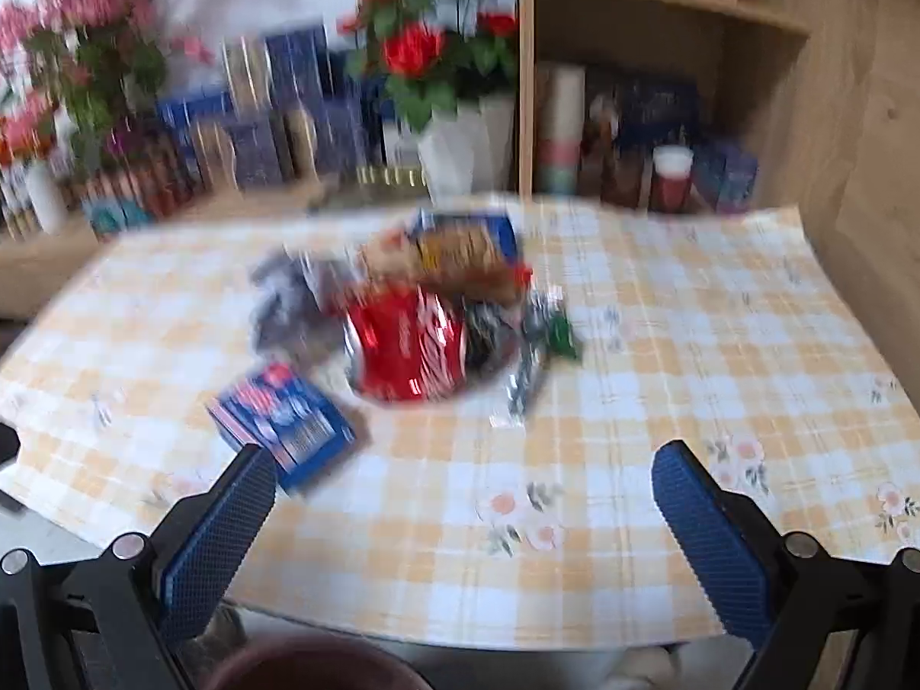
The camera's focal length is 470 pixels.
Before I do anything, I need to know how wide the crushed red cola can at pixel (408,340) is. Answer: About 9.3 centimetres, judging by the image.
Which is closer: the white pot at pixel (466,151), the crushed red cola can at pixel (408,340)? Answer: The crushed red cola can is the nearer one.
